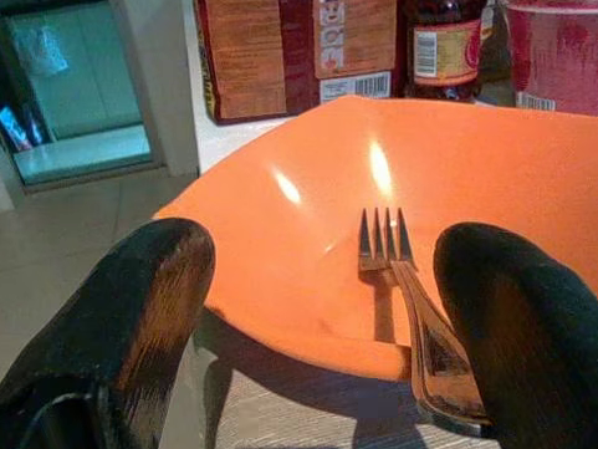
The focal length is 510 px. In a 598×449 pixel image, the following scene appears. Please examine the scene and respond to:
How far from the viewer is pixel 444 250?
10.2cm

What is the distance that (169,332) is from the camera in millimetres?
80

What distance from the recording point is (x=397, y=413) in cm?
17.8

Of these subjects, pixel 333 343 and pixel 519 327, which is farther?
pixel 333 343

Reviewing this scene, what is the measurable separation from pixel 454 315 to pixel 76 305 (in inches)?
2.70

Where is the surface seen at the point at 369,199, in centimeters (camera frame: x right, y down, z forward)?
(3.7, -1.3, 26.6)

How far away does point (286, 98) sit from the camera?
1.422ft

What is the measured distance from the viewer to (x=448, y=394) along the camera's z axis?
99 millimetres

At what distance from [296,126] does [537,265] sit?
201 mm

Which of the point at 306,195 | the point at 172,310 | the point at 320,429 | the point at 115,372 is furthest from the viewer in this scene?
the point at 306,195

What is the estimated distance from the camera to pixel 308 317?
0.214 metres

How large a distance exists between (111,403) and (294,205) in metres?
0.196

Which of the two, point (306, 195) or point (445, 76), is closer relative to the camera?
point (306, 195)

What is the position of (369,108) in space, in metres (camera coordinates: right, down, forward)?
(0.039, -0.064, 0.279)

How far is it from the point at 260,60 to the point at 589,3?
0.778ft

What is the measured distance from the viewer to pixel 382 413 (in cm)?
17.9

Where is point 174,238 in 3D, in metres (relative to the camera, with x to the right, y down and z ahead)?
(-0.023, 0.002, 0.091)

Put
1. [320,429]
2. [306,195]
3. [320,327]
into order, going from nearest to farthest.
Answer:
[320,429]
[320,327]
[306,195]

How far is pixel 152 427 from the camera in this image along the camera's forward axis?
7.2cm

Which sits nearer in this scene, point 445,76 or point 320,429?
point 320,429

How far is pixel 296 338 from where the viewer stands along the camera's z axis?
14.1 centimetres

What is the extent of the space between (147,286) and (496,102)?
407 millimetres
